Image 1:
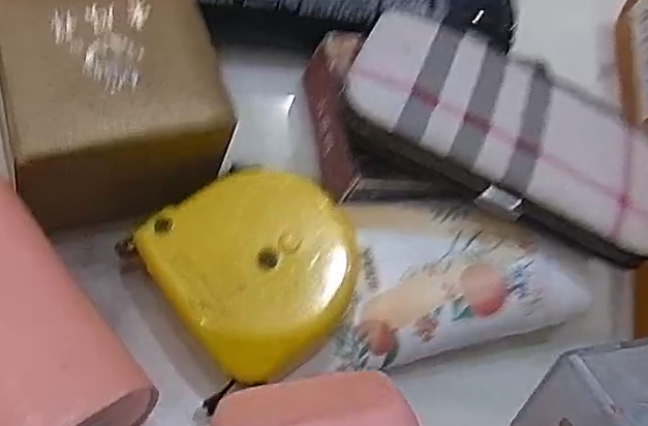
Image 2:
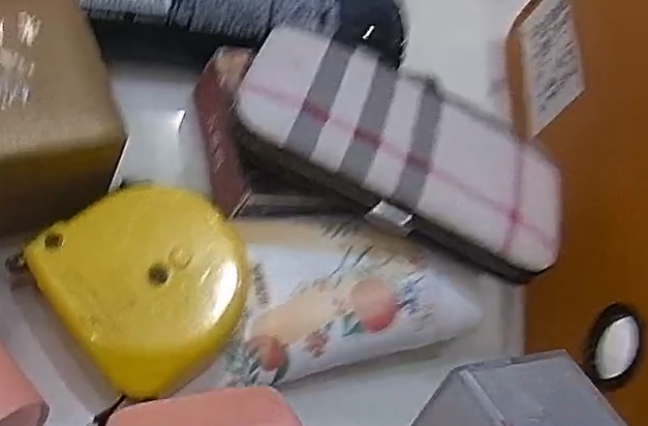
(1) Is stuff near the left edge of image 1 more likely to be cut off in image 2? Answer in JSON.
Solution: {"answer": "yes"}
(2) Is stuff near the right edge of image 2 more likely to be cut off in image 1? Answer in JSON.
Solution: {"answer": "yes"}
